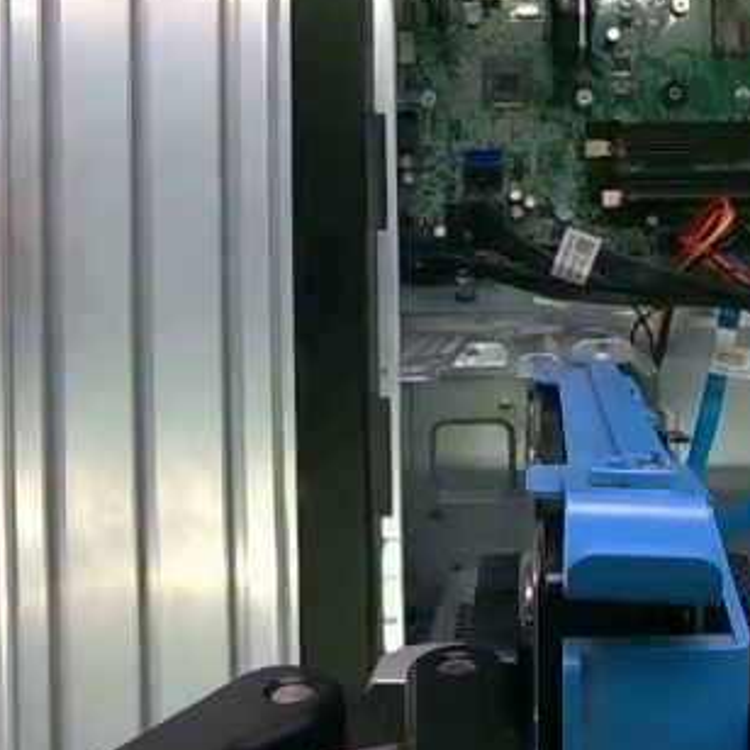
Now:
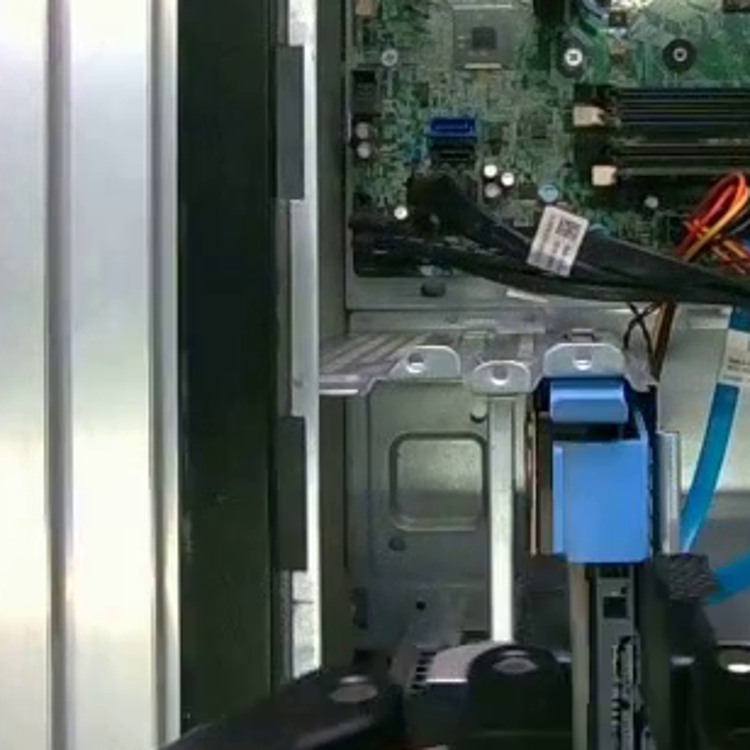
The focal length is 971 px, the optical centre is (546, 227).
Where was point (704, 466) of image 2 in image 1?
[698, 442]
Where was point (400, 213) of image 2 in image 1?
[439, 231]
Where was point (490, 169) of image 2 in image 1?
[515, 193]
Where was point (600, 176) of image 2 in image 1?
[608, 199]
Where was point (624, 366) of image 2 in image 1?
[635, 358]
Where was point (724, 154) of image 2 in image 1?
[713, 179]
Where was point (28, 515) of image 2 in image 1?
[117, 492]
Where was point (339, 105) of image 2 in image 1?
hidden
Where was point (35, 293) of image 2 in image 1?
[122, 302]
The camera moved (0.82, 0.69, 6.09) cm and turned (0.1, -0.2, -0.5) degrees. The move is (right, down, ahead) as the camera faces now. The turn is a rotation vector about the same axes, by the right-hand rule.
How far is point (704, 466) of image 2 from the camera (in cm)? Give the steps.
Match in image 1: (698, 442)
Lens distortion: small
Corrected for the turn = (698, 442) rotated by (-0.1, 0.2, 0.5) degrees = (700, 445)
Parallax in y = 445 - 466 = -21 px
Pixels from centre = 445 - 227 = 218 px
Depth = (focal length * move down - pixels from centre * move ahead) / parallax = (971 * 0.69 - 218 * 6.09) / (-21) = (669.99 - 1327.62) / (-21) = -657.63 / (-21) = 31.3 cm
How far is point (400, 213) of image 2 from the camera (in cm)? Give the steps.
Match in image 1: (439, 231)
Lens distortion: small
Corrected for the turn = (439, 231) rotated by (-0.1, 0.2, 0.5) degrees = (442, 232)
Parallax in x = 442 - 400 = 42 px
Pixels from centre = 442 - 546 = -104 px
Depth = (focal length * move right - pixels from centre * move ahead) / parallax = (971 * 0.82 - (-104) * 6.09) / 42 = (796.22 - (-633.36)) / 42 = 1429.58 / 42 = 34.0 cm
